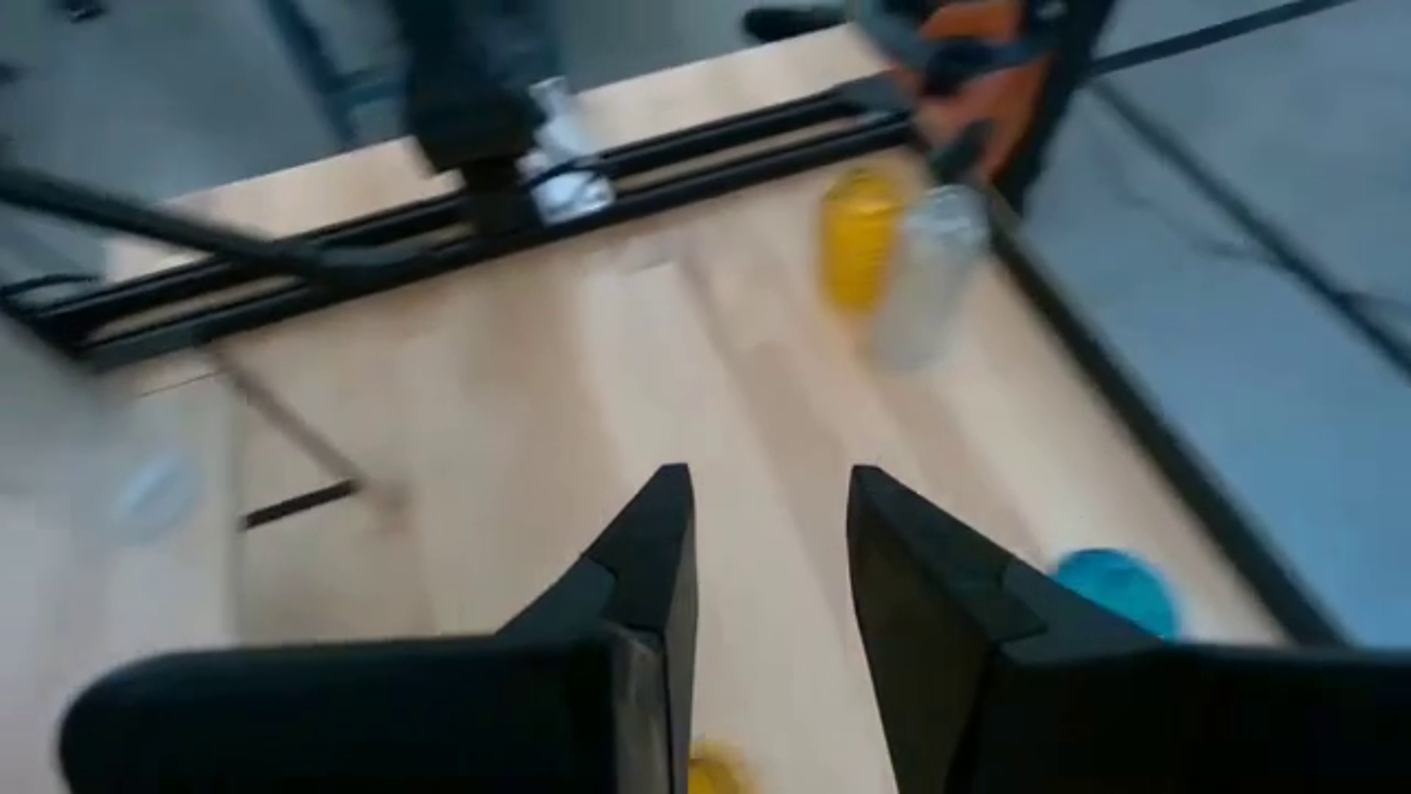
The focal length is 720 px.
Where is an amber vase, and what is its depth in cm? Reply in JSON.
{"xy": [856, 234], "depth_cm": 50.4}
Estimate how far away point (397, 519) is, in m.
0.488
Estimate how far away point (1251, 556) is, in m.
0.433
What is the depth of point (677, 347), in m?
0.551
